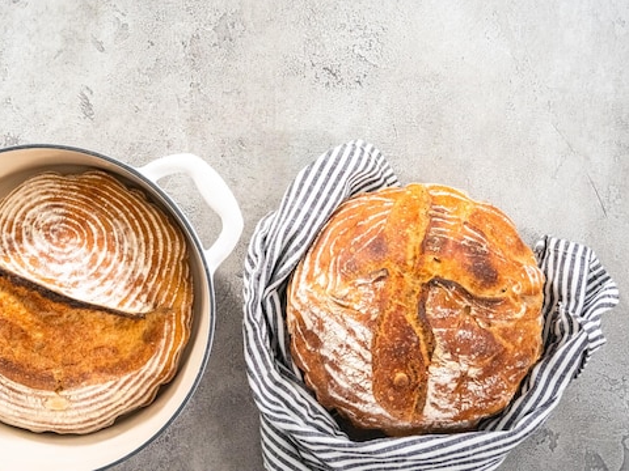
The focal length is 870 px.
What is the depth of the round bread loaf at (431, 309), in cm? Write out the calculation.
Edges: (285, 309), (543, 309)
True size ≈ 27.9 cm
Size in pixels = 543 - 285 = 258 px
Depth = focal length · true size / size in pixels = 870 · 27.9 / 258 = 94.1 cm
